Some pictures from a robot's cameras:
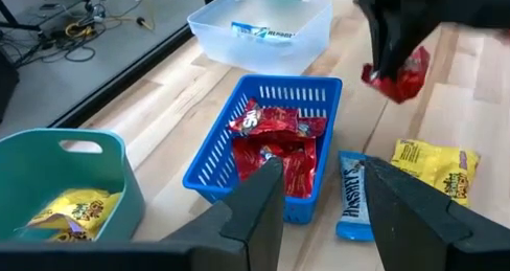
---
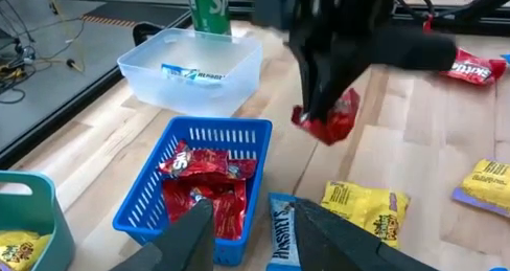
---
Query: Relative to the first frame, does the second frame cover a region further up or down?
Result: Up
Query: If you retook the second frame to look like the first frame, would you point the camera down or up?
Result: Down
